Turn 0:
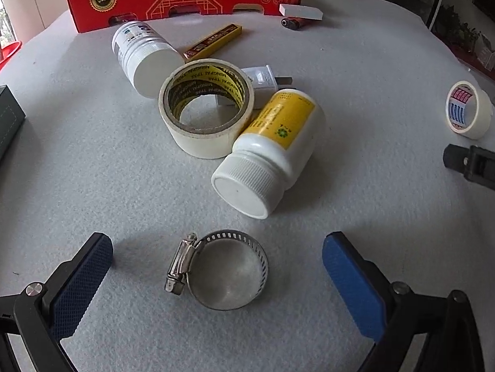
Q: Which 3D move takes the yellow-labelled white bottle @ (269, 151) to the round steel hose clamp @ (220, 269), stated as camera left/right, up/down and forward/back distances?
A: left by 2.1 cm, down by 5.2 cm, forward by 0.1 cm
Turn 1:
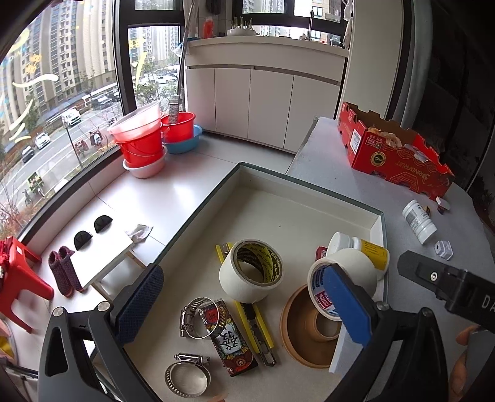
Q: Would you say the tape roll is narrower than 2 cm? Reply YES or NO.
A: NO
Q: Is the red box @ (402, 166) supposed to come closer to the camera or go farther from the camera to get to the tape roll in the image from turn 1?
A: closer
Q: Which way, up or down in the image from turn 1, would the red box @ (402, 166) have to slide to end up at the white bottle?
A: down
